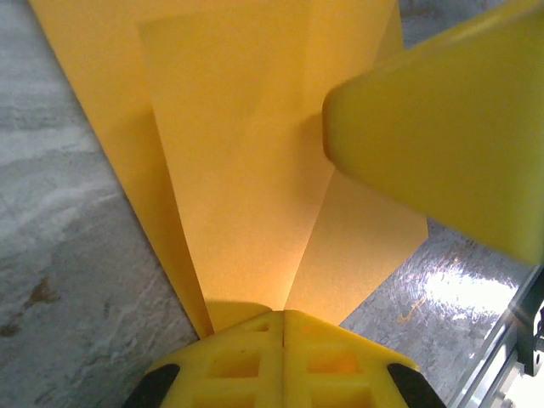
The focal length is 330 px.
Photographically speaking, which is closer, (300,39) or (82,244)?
(82,244)

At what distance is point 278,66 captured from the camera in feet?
0.266

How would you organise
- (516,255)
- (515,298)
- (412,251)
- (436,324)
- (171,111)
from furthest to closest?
(515,298) → (436,324) → (412,251) → (171,111) → (516,255)

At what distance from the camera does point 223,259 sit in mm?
79

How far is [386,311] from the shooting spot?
128mm

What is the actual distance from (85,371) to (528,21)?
90 mm

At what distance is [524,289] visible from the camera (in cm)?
24.0

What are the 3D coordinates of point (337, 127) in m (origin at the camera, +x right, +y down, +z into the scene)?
(0.012, -0.015, 0.064)

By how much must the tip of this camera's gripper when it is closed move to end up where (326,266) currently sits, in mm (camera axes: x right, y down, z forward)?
(14, -16, 9)

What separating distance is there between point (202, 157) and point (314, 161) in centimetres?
3.3

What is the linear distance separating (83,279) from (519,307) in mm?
282

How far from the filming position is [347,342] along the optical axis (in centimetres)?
7.1

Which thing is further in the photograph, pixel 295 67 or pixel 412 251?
pixel 412 251

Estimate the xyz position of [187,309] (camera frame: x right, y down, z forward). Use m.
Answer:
(-0.020, 0.024, 0.076)

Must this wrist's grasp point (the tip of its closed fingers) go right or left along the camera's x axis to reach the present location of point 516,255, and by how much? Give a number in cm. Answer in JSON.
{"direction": "right", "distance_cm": 3.3}

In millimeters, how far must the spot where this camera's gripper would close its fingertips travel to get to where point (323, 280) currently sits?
20

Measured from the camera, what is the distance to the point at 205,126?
0.236 feet

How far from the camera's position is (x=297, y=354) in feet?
0.220

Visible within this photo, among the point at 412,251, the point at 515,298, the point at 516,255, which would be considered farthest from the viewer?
the point at 515,298

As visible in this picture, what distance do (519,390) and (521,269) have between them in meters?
0.108

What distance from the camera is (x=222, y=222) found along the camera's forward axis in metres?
0.078

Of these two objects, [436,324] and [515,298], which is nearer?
[436,324]

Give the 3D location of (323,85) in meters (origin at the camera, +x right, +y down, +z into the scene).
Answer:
(0.013, -0.032, 0.091)

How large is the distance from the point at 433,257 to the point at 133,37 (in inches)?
5.42

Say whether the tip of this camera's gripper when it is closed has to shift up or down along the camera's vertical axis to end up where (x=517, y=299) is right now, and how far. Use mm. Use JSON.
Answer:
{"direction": "down", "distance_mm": 32}

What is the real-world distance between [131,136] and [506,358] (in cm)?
28.8

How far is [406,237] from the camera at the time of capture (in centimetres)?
12.8
